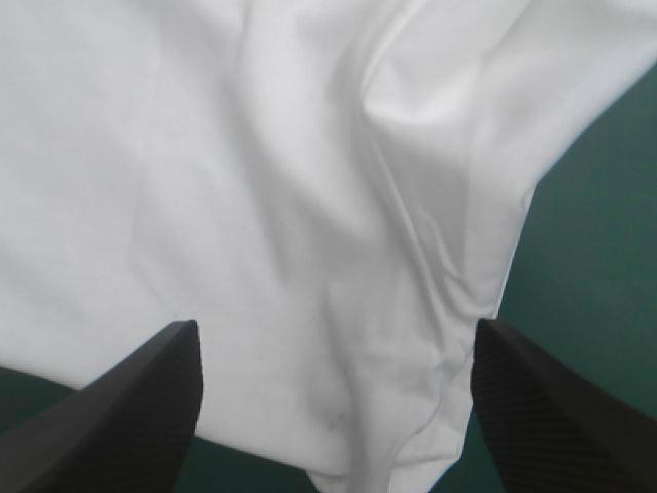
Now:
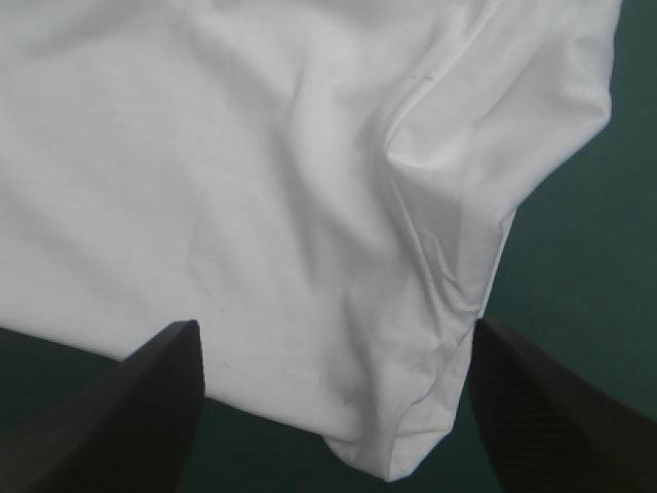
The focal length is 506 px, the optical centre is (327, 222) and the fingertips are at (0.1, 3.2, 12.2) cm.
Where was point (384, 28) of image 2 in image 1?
out of view
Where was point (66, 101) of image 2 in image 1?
out of view
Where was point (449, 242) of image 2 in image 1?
[451, 225]
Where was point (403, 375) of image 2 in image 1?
[398, 401]
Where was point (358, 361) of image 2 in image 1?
[343, 378]
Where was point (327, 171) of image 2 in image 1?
[293, 133]
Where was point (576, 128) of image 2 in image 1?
[629, 55]
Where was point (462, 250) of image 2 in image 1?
[470, 234]
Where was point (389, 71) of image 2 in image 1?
out of view
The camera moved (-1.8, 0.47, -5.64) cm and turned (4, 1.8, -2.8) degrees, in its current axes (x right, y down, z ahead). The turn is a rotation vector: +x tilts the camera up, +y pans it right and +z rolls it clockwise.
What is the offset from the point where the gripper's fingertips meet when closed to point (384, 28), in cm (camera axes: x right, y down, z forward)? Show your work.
In image 1: out of view, so can't triangulate
Estimated depth ≈ 24.1 cm
Right of the camera = (x − centre x) × depth / focal length = (384 − 327) × 24.1 / 506 = 2.7 cm
Down from the camera = (y − centre y) × depth / focal length = (28 − 222) × 24.1 / 506 = -9.2 cm
Offset = (right, down, depth) − fingertips = (2.7, -9.2, 24.1) − (0.1, 3.2, 12.2) = (2.6, -12.4, 11.9) cm
Would the fingertips close on that exact spot? no
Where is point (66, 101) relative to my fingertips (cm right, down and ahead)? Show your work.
In image 1: out of view, so can't triangulate
Estimated depth ≈ 27.5 cm
Right of the camera ≈ -14.0 cm
Down from the camera ≈ -6.5 cm
Offset = (right, down, depth) − fingertips = (-14.0, -6.5, 27.5) − (0.1, 3.2, 12.2) = (-14.1, -9.7, 15.3) cm
Would the fingertips close on that exact spot? no
